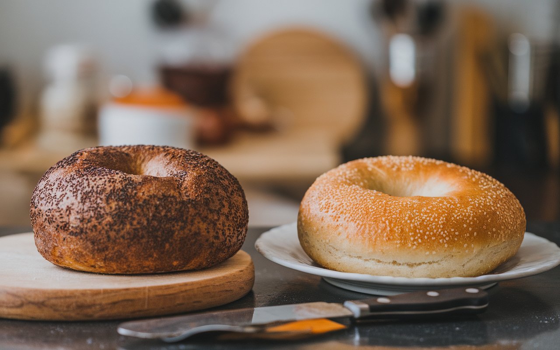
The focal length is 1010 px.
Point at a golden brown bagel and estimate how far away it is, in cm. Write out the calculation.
Pixel: (410, 219)
Opposite edges: (299, 214), (524, 223)
Size in pixels = sqrt((524 - 299)^2 + (223 - 214)^2) = 225 px
Physical size: about 12.2 cm
Depth = focal length * physical size / size in pixels = 1010 * 12.2 / 225 = 54.8 cm
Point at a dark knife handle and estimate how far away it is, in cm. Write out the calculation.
Pixel: (421, 304)
Opposite edges: (346, 307), (487, 298)
Size in pixels = sqrt((487 - 346)^2 + (307 - 298)^2) = 141 px
Physical size: about 6.9 cm
Depth = focal length * physical size / size in pixels = 1010 * 6.9 / 141 = 49.4 cm
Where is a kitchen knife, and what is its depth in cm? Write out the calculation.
Pixel: (310, 312)
Opposite edges: (117, 329), (486, 298)
Size in pixels = sqrt((486 - 117)^2 + (329 - 298)^2) = 370 px
Physical size: about 17.9 cm
Depth = focal length * physical size / size in pixels = 1010 * 17.9 / 370 = 48.9 cm
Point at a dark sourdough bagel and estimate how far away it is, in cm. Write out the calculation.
Pixel: (138, 211)
Opposite edges: (32, 211), (247, 211)
Size in pixels = 247 - 32 = 215 px
Physical size: about 11.1 cm
Depth = focal length * physical size / size in pixels = 1010 * 11.1 / 215 = 52.1 cm
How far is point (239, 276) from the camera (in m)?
0.532
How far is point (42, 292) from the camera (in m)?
0.492
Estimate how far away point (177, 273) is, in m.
0.528
